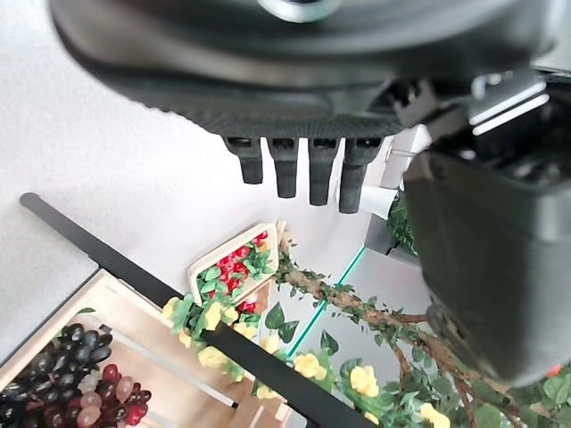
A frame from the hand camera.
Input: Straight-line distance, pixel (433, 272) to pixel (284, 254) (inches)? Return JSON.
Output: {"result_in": 49.1}
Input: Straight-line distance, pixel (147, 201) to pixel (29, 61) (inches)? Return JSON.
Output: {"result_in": 14.8}
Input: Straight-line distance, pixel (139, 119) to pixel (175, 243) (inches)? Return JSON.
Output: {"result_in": 15.8}
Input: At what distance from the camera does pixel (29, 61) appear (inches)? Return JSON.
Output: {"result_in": 18.5}
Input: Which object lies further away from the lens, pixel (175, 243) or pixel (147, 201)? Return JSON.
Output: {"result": "pixel (175, 243)"}
